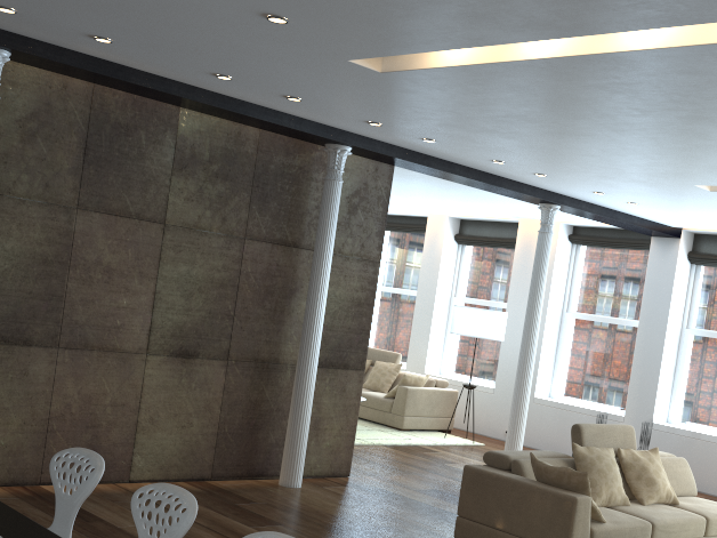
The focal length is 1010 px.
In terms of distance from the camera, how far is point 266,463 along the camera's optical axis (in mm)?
8626

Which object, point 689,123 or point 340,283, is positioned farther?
point 340,283

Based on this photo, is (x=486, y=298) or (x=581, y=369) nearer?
(x=581, y=369)

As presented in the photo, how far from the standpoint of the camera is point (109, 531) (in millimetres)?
6294

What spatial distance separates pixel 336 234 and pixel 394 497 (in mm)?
2345

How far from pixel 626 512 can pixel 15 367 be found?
451cm

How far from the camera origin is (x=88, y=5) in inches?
216

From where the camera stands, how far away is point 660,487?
307 inches

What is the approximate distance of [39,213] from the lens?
7.14 m

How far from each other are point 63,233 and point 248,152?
5.61 feet

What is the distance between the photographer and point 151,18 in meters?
5.58

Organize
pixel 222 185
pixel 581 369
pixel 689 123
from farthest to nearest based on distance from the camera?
pixel 581 369, pixel 222 185, pixel 689 123

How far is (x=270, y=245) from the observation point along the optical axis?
8.48 metres

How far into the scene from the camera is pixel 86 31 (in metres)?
6.14

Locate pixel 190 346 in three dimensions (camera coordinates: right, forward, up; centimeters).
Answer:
(-133, 803, -62)

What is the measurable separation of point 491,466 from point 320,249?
2388mm

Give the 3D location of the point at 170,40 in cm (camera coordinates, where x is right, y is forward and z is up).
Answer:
(-109, 603, 133)

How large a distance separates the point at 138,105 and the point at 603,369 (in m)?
7.57

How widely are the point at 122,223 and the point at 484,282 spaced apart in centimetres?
792

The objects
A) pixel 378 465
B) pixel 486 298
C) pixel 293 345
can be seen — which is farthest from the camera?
pixel 486 298

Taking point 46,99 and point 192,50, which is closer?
point 192,50

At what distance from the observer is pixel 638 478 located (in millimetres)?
7791

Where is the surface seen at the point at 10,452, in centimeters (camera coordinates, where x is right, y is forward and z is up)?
(-244, 712, -129)
